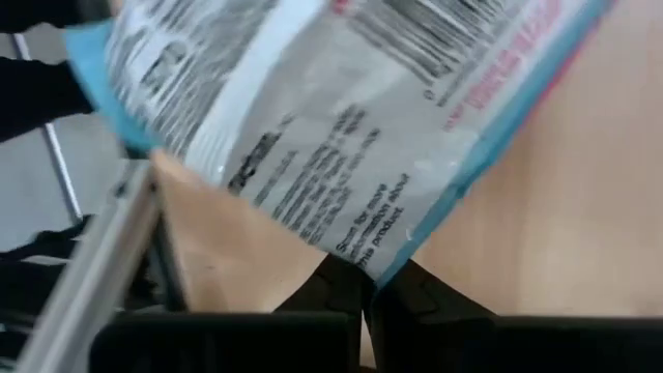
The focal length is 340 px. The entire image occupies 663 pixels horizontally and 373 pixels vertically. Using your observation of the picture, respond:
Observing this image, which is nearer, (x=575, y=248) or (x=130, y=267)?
(x=575, y=248)

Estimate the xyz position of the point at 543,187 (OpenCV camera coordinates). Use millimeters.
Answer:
(73, 0, 114)

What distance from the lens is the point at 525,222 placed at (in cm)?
12.0

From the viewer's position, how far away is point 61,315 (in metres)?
0.147

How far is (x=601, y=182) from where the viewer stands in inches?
4.26

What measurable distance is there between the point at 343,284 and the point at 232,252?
118mm

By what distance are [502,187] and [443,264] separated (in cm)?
3.9

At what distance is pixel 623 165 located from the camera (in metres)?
0.105

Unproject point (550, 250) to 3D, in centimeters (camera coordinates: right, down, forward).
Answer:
(7.9, 2.3, 12.0)

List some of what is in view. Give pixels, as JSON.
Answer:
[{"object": "white-and-blue plastic snack packet", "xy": [342, 123]}]

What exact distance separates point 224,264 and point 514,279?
0.448 feet

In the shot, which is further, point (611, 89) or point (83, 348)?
point (83, 348)

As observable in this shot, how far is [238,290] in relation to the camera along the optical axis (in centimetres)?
18.0

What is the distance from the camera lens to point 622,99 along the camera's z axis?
0.100m

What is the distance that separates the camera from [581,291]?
0.121 metres

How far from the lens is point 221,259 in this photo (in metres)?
0.178

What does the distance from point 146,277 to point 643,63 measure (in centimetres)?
24.6

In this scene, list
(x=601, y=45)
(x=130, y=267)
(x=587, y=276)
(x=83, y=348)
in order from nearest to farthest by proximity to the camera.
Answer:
(x=601, y=45), (x=587, y=276), (x=83, y=348), (x=130, y=267)
